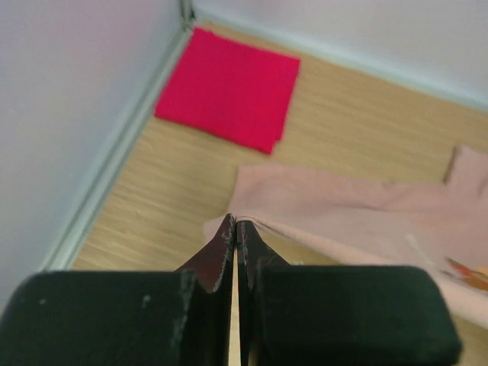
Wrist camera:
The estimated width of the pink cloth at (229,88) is 23.2 centimetres.
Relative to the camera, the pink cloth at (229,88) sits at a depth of 57.2 centimetres.
